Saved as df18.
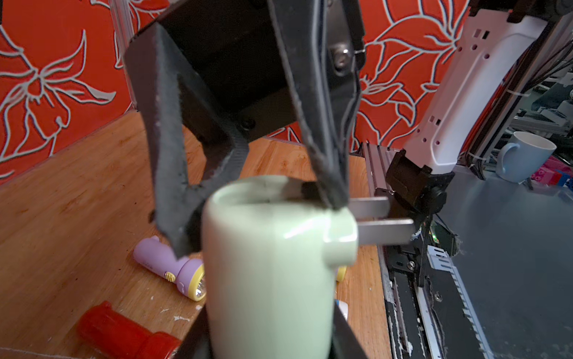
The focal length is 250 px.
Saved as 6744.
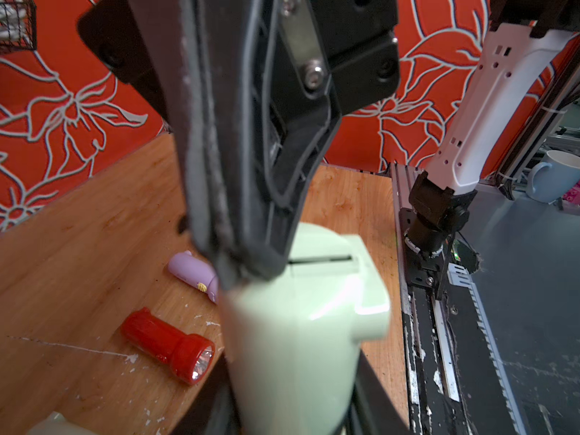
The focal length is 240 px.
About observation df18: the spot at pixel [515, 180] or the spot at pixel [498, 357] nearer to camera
spot at pixel [498, 357]
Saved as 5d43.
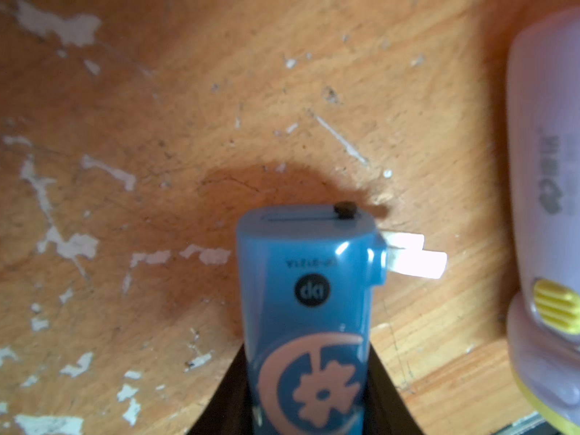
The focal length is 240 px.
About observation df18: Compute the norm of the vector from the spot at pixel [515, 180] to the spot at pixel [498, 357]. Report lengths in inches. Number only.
19.6
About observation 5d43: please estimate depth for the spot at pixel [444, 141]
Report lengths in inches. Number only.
2.9
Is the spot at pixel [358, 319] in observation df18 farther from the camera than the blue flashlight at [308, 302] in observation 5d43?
yes
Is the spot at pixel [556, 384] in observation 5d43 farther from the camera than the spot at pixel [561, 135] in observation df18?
no
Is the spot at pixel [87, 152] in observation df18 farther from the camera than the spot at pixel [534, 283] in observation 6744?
yes
